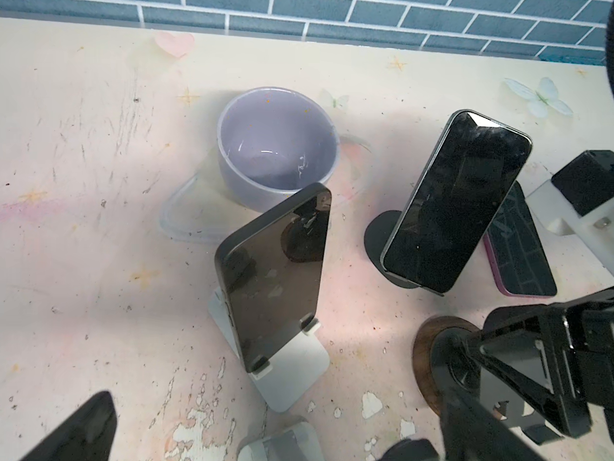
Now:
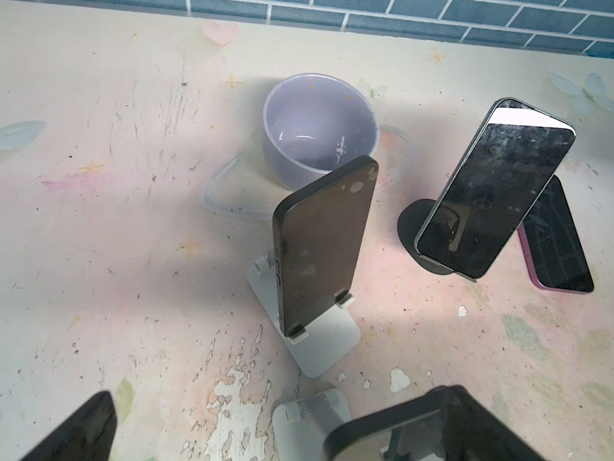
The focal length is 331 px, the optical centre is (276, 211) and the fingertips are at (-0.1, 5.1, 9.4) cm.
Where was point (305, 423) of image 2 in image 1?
out of view
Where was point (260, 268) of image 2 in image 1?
[219, 298]
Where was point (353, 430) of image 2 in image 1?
out of view
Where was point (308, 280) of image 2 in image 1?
[275, 302]
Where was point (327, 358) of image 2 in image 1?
[295, 389]
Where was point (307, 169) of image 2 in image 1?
[264, 190]
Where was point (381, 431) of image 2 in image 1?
out of view
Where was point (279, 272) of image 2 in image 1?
[230, 312]
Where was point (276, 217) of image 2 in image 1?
[218, 258]
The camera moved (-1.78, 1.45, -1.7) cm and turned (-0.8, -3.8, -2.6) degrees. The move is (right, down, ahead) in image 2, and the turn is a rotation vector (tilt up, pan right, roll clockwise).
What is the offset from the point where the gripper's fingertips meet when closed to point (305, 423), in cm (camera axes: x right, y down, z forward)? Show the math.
In image 1: out of view, so can't triangulate
Estimated depth ≈ 27.0 cm
Right of the camera ≈ 2.4 cm
Down from the camera ≈ 16.1 cm
From the fingertips = (right, down, depth) − fingertips = (2.4, 16.1, 27.0) − (-0.1, 5.1, 9.4) = (2.5, 11.0, 17.6) cm
Would closing now pinch that exact spot? no
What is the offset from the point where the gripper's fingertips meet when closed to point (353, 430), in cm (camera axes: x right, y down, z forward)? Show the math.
In image 1: out of view, so can't triangulate
Estimated depth ≈ 13.2 cm
Right of the camera ≈ 3.1 cm
Down from the camera ≈ 8.1 cm
From the fingertips = (right, down, depth) − fingertips = (3.1, 8.1, 13.2) − (-0.1, 5.1, 9.4) = (3.2, 3.0, 3.8) cm
Would closing now pinch that exact spot? no
